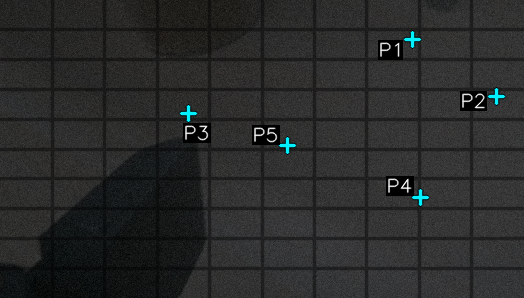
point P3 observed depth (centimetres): 19
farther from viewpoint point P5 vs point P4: point P5
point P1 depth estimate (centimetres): 19
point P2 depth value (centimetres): 16
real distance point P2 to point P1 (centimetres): 5
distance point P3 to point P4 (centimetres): 9
